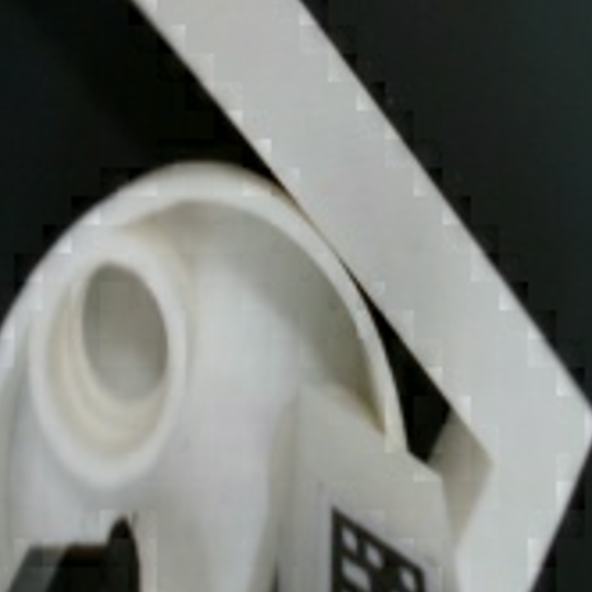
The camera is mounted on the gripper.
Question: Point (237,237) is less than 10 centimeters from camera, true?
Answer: No.

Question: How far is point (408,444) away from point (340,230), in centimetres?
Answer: 5.1 centimeters.

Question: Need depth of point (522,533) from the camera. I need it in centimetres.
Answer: 13.8 centimeters.

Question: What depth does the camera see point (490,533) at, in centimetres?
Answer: 13.8 centimeters.

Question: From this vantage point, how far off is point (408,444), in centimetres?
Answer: 16.1 centimeters.

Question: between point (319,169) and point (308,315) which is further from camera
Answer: Point (308,315).

